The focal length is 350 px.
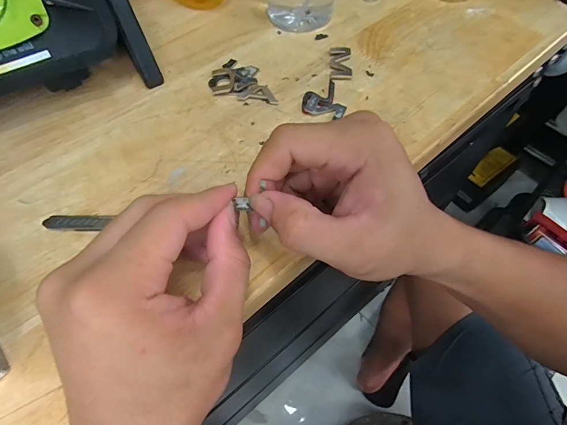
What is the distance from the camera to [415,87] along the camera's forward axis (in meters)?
0.31

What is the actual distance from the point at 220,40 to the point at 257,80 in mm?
73

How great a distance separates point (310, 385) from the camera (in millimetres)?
950

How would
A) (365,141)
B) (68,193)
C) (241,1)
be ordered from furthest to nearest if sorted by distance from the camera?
(241,1) > (68,193) > (365,141)

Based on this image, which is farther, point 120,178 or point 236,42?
point 236,42

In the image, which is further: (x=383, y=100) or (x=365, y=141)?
(x=383, y=100)

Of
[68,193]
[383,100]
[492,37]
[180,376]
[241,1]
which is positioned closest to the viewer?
[180,376]

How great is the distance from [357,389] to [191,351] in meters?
0.95

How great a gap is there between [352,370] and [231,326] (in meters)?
0.93

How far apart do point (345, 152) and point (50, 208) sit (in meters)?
0.22

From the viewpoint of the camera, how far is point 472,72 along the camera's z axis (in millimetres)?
320

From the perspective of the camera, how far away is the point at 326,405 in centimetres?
93.1

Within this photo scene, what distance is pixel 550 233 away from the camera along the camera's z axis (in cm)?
64.2

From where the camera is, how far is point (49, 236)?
9.43 inches

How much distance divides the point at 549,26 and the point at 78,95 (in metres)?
0.46

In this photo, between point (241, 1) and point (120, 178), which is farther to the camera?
point (241, 1)

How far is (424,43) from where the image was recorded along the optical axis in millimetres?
342

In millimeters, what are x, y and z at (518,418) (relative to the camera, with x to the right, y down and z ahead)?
(298, 262, 439)

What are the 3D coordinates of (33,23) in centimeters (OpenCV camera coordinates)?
(-17.9, -13.5, 25.2)

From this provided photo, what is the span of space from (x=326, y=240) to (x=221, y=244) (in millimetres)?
50

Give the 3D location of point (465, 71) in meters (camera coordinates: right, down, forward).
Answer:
(0.164, -0.127, 0.321)

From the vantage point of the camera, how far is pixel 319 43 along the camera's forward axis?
34.8cm

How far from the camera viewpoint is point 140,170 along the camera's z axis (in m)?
0.27
